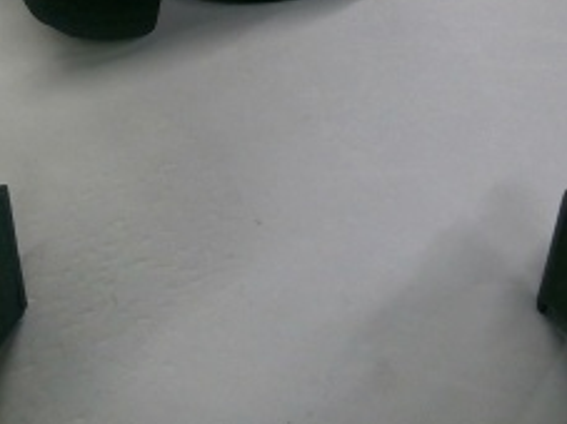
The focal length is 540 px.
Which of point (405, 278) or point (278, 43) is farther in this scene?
point (278, 43)

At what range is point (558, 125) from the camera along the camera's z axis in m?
0.118

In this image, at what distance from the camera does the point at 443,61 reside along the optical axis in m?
0.124

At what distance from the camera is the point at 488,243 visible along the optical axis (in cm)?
10.5

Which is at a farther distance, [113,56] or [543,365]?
[113,56]

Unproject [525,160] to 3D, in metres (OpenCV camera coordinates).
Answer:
(0.049, -0.010, 0.114)

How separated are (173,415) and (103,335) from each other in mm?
18

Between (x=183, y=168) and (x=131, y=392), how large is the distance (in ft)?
0.143

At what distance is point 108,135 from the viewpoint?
0.109 m

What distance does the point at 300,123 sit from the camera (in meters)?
0.114

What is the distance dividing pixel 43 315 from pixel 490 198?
8.7 centimetres

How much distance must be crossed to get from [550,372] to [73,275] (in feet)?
0.279

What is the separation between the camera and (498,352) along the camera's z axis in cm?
9.5

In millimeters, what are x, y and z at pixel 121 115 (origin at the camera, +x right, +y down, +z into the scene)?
(-34, -20, 111)

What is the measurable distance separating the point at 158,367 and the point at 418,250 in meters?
0.052

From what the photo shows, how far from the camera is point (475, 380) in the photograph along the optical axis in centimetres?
9.3

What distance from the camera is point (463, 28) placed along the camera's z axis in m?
0.129

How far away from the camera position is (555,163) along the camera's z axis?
0.374 ft

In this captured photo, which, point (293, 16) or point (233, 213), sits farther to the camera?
point (293, 16)

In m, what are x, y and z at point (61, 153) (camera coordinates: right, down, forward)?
(-0.045, -0.012, 0.106)
